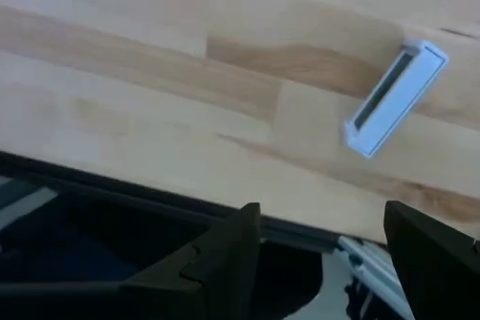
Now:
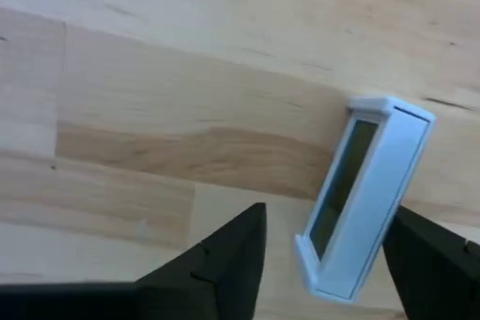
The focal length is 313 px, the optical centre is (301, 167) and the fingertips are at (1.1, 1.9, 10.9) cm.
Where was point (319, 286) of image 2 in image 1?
[353, 143]
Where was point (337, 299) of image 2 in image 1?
[361, 153]
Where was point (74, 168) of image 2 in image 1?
[215, 65]
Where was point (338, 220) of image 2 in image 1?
[371, 113]
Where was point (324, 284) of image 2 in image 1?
[356, 143]
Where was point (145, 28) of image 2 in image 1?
out of view
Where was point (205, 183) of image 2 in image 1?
[289, 80]
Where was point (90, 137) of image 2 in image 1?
[225, 46]
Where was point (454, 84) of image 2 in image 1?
[470, 21]
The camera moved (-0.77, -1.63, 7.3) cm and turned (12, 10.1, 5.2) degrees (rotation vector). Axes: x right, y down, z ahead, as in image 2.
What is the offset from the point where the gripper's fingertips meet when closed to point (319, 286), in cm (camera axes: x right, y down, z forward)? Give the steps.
Match in image 1: (353, 143)
Lens distortion: small
Corrected for the turn = (353, 143) rotated by (-12, -10.1, -5.2) degrees = (298, 207)
Shift in y = 207 - 286 = -79 px
Pixels from centre = 207 - 167 = 40 px
Depth = (focal length × move down - pixels from centre × move ahead) / shift = (313 × (-1.63) - 40 × 7.3) / (-79) = (-510.19 - 292) / (-79) = -802.19 / (-79) = 10.2 cm
Right of the camera = (x - centre x) × depth / focal length = (319 - 301) × 10.2 / 313 = 0.6 cm
Down from the camera = (y - centre y) × depth / focal length = (286 - 167) × 10.2 / 313 = 3.9 cm
From the fingertips = (right, down, depth) - fingertips = (0.6, 3.9, 10.2) - (1.1, 1.9, 10.9) = (-0.5, 2.0, -0.7) cm
Between the fingers? maybe
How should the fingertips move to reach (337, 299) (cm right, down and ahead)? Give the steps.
Match in image 1: (361, 153)
Lens distortion: small
Corrected for the turn = (361, 153) rotated by (-12, -10.1, -5.2) degrees = (307, 216)
Shift in y = 216 - 299 = -83 px
Pixels from centre = 216 - 167 = 49 px
Depth = (focal length × move down - pixels from centre × move ahead) / shift = (313 × (-1.63) - 49 × 7.3) / (-83) = (-510.19 - 357.7) / (-83) = -867.89 / (-83) = 10.5 cm
Right of the camera = (x - centre x) × depth / focal length = (337 - 301) × 10.5 / 313 = 1.2 cm
Down from the camera = (y - centre y) × depth / focal length = (299 - 167) × 10.5 / 313 = 4.4 cm
From the fingertips = (right, down, depth) - fingertips = (1.2, 4.4, 10.5) - (1.1, 1.9, 10.9) = (0.1, 2.5, -0.4) cm
Between the fingers? no
